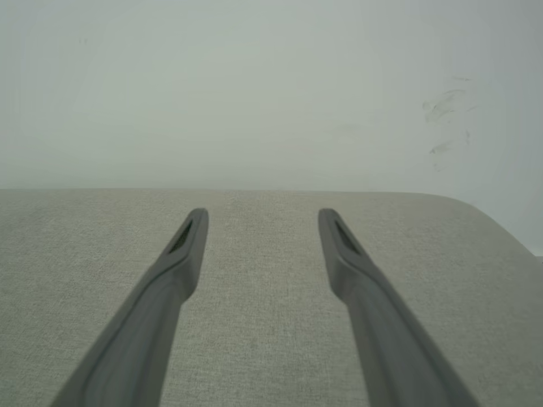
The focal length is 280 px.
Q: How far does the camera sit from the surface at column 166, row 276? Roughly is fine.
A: Close to 8 cm.
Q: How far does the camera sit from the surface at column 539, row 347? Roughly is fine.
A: Close to 24 cm.
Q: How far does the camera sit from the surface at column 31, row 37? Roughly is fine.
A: Close to 52 cm.
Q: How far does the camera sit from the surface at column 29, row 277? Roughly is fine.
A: Close to 29 cm.
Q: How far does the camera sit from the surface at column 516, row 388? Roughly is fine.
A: Close to 21 cm.
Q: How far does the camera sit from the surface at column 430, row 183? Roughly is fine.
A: Close to 66 cm.
